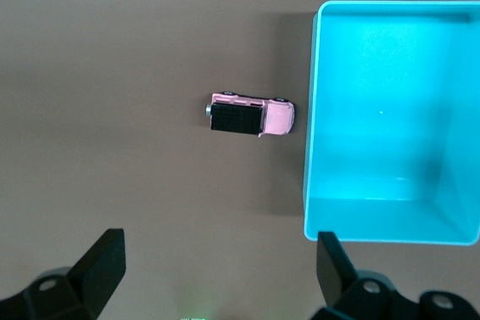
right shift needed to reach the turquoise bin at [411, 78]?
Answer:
Yes.
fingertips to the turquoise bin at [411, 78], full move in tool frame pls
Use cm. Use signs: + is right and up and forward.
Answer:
26.2, 8.0, 33.2
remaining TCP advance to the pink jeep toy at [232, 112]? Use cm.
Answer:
30.8
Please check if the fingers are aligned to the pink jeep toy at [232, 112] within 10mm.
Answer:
No.
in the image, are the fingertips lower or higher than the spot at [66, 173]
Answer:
Lower.
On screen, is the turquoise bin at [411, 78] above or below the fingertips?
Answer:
Above.
